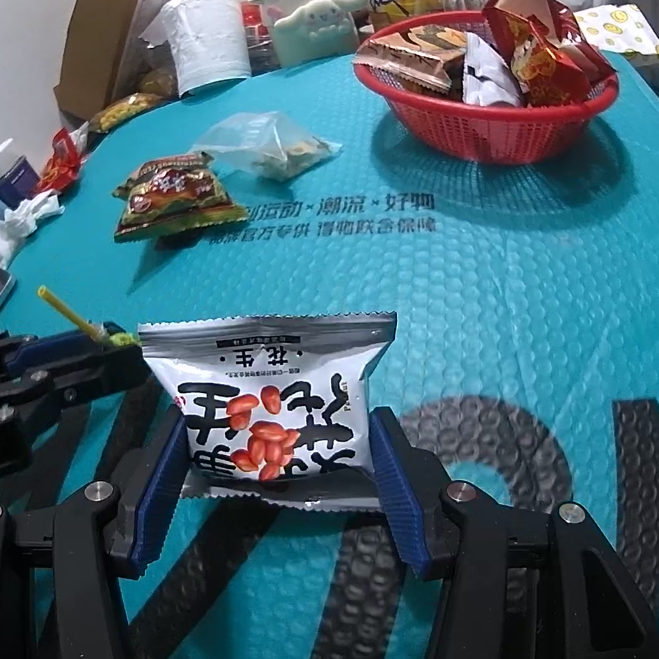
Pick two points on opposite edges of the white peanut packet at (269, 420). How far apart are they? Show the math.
Real size ≈ 4.9 cm
Opposite edges: (266, 316), (271, 487)
Size in pixels = sqrt((271 - 266)^2 + (487 - 316)^2) = 171 px
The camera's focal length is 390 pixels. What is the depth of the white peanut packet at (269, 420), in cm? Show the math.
Depth = focal length * real size / size in pixels = 390 * 4.9 / 171 = 11.2 cm
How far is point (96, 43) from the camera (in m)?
0.402
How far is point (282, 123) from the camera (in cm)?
24.0
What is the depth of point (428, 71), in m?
0.188
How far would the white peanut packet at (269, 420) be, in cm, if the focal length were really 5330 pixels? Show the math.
Depth = focal length * real size / size in pixels = 5330 * 4.9 / 171 = 152.7 cm
